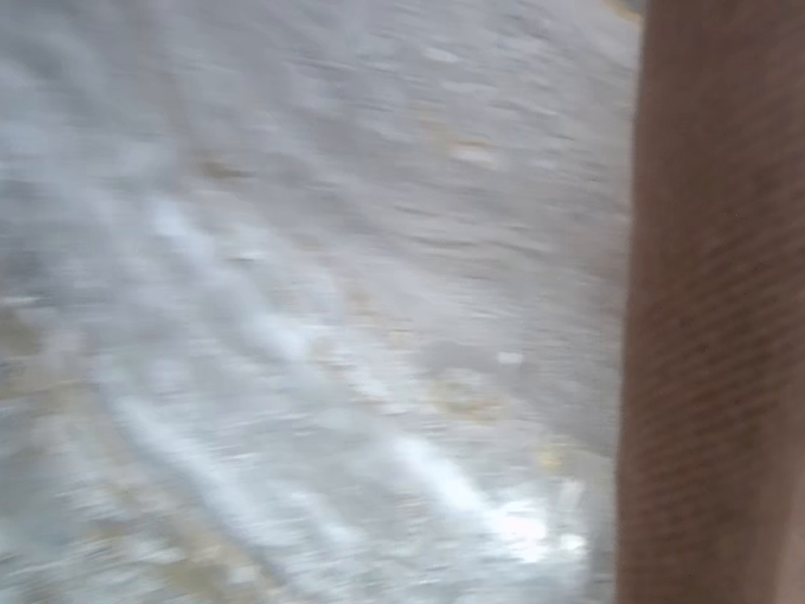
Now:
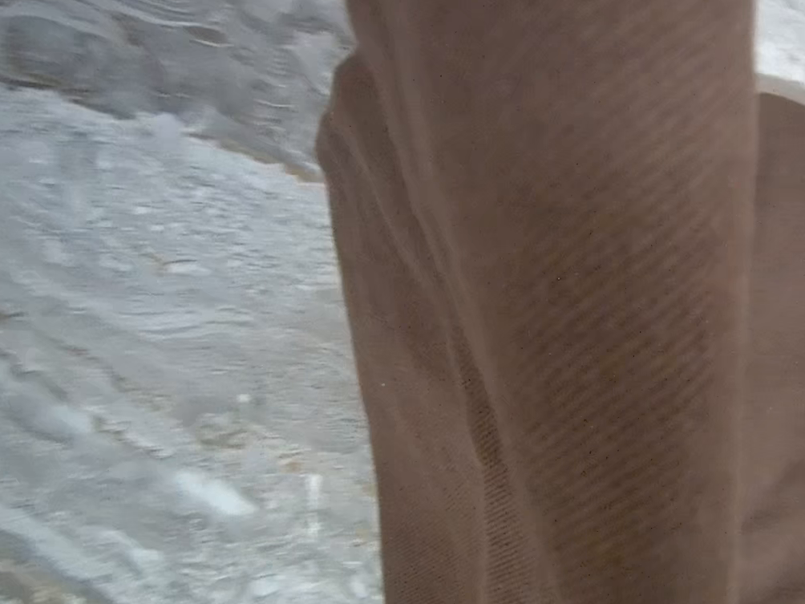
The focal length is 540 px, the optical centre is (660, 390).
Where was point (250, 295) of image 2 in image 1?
[554, 216]
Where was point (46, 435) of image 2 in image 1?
[249, 350]
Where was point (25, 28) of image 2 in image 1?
out of view
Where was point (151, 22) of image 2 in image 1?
out of view
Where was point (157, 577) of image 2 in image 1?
[348, 564]
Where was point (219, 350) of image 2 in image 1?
[494, 284]
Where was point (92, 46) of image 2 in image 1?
out of view
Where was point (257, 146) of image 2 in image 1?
out of view
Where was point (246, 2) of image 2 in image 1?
out of view
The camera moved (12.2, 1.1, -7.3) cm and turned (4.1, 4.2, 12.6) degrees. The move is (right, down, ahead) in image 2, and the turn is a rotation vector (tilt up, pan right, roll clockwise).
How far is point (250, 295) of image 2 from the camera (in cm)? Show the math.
Same point in image 1: (554, 216)
Lens distortion: small, but non-square pixels can throw off triangulation
Estimated depth ~ 22.5 cm
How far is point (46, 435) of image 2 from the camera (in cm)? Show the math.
Same point in image 1: (249, 350)
Lens distortion: small
Without the rotation = (249, 350) rotated by (-4.1, -4.2, -12.6) degrees = (187, 488)
Shift in x = 187 - 46 = 141 px
Pixels from centre = 187 - 660 = -473 px
Depth = (focal length * move right - pixels from centre * move ahead) / shift = (540 * 12.2 - (-473) * (-7.3)) / 141 = (6588 - 3452.9) / 141 = 3135.1 / 141 = 22.2 cm
